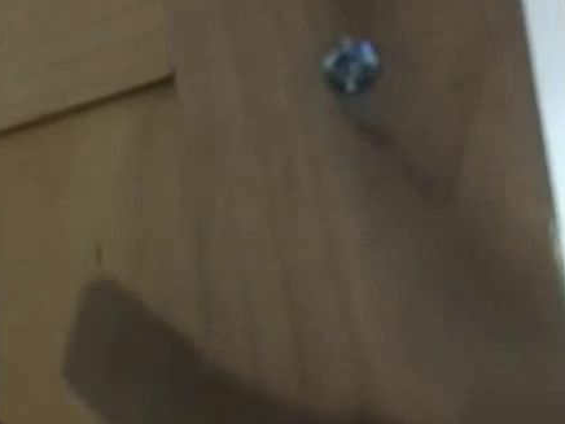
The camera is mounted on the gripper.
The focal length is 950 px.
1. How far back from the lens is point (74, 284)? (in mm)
Approximately 158 millimeters.
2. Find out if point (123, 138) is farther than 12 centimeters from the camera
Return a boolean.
True
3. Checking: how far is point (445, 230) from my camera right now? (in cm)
Roughly 12.6 centimeters.
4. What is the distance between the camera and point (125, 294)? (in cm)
Around 15.2 centimeters.
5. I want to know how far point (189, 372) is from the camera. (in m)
The depth is 0.146 meters.
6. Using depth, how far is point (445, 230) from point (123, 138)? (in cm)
~5.4 centimeters
